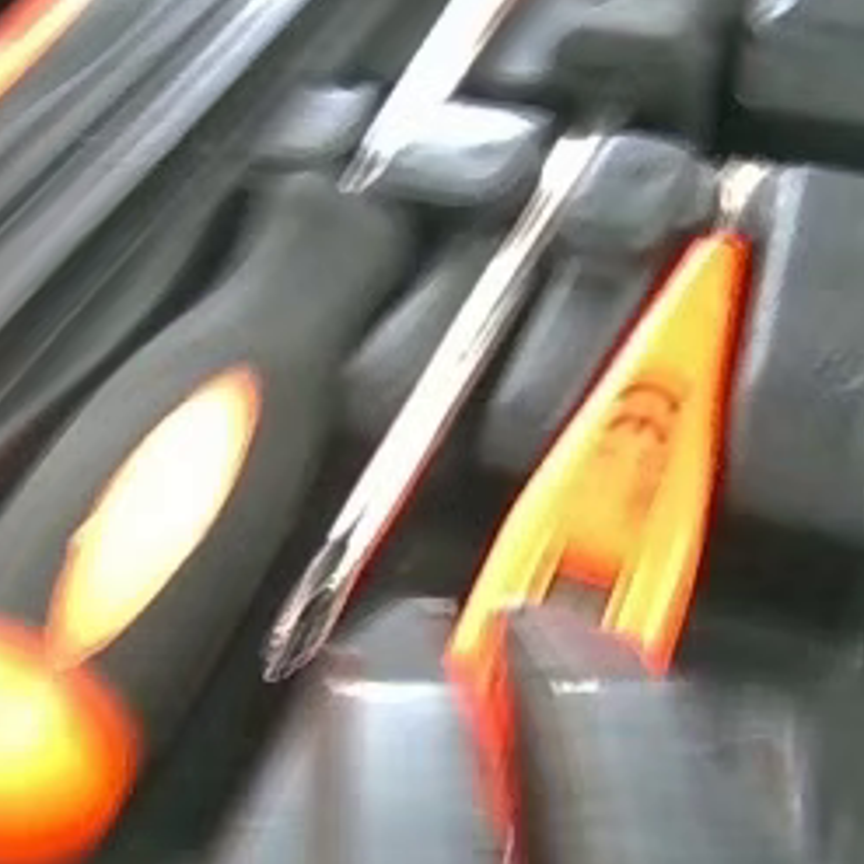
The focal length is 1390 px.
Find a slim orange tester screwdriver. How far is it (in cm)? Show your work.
Position in the image: (613, 470)
Edges: (567, 427), (714, 500)
Size in the image = sqrt((714 - 567)^2 + (500 - 427)^2) = 164 px
True size: about 1.6 cm
Depth = focal length * true size / size in the image = 1390 * 1.6 / 164 = 13.6 cm
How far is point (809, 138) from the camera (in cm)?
18.3
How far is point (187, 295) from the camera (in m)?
0.157
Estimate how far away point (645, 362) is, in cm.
14.4
